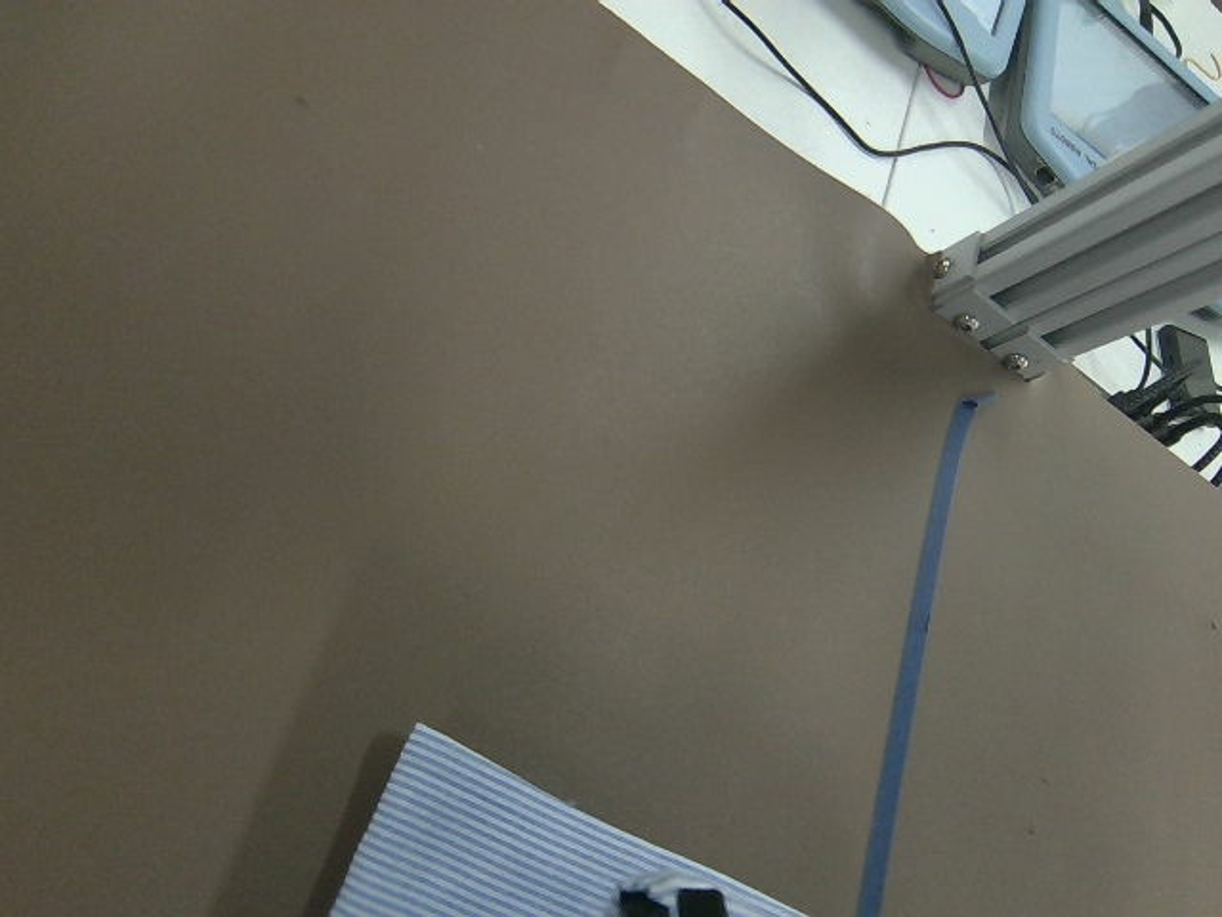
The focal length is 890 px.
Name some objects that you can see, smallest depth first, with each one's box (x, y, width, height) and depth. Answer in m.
- blue tape strip: [857, 394, 140, 523]; 0.324 m
- gray electronic device: [991, 0, 223, 193]; 0.665 m

